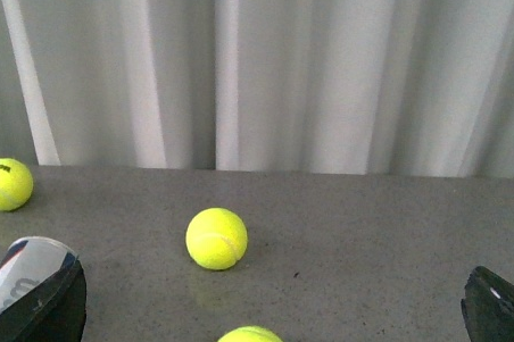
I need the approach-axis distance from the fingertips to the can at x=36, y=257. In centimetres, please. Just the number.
22.9

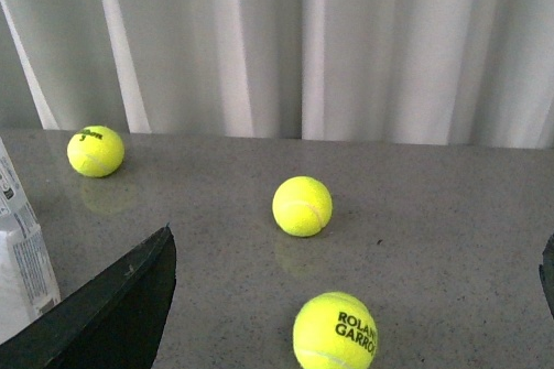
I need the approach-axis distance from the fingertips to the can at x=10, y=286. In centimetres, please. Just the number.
14.6

